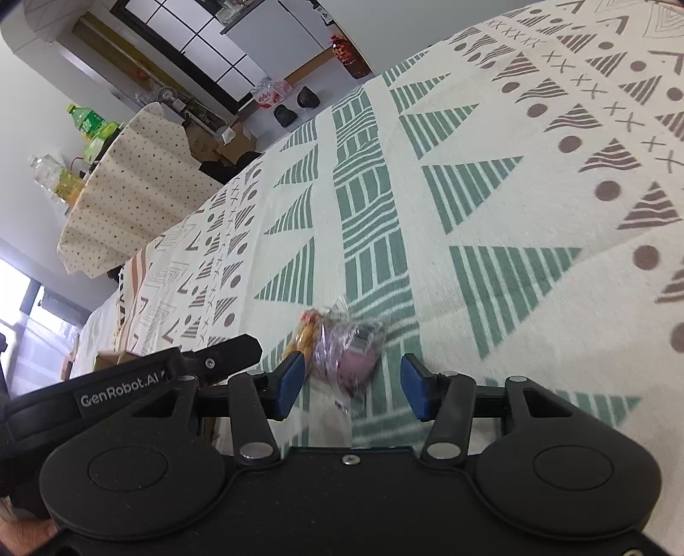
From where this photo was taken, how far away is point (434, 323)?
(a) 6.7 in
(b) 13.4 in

(a) 6.7 in

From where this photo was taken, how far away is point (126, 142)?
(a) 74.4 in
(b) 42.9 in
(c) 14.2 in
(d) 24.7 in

(d) 24.7 in

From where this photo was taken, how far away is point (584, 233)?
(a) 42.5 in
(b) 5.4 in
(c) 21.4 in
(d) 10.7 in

(b) 5.4 in

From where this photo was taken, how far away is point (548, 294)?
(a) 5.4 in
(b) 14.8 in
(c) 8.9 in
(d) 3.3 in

(a) 5.4 in

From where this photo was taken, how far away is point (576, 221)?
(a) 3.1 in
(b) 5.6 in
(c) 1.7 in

(b) 5.6 in

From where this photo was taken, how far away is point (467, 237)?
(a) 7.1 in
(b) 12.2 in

(a) 7.1 in

